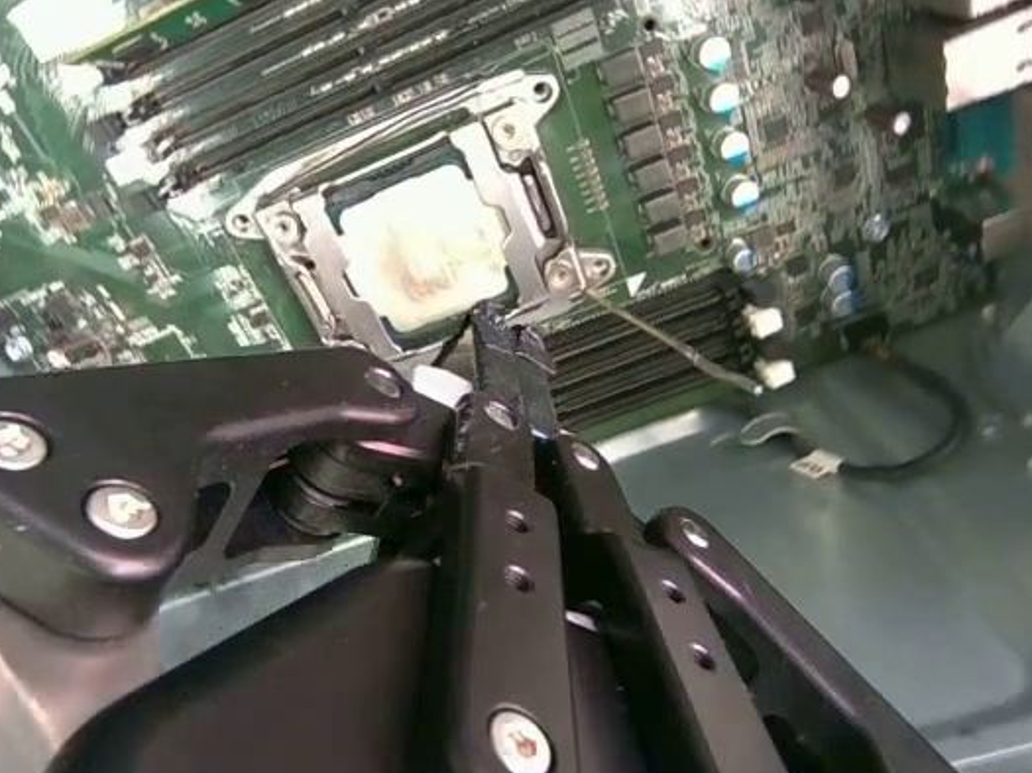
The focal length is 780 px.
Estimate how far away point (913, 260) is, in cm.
24.2
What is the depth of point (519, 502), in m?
0.097
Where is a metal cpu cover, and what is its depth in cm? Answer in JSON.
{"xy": [449, 223], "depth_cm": 22.4}
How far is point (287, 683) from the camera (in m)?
0.065
